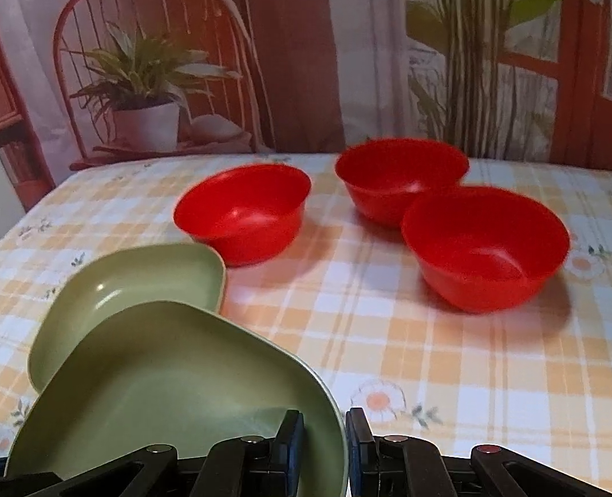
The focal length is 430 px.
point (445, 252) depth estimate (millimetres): 318
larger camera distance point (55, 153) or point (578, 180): point (55, 153)
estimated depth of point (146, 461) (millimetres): 76
